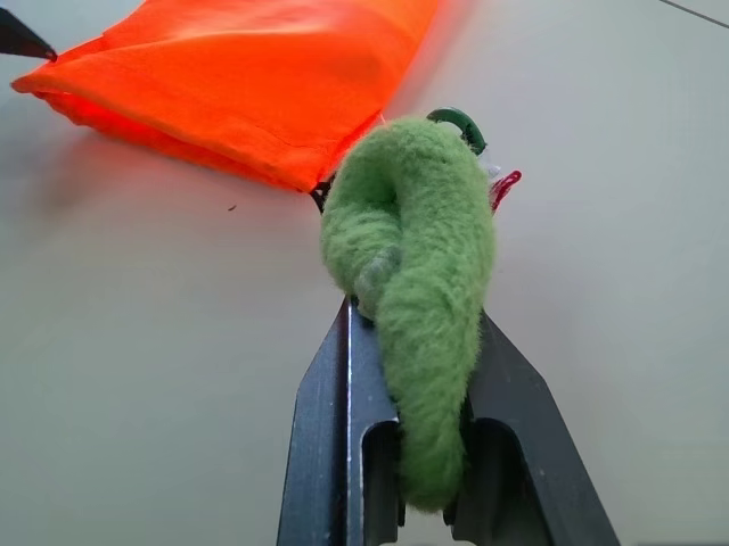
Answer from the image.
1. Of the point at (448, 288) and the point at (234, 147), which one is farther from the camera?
The point at (234, 147).
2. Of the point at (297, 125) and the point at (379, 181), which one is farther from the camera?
The point at (297, 125).
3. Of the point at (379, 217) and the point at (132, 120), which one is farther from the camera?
The point at (132, 120).
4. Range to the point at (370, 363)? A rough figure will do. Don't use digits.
Six centimetres.
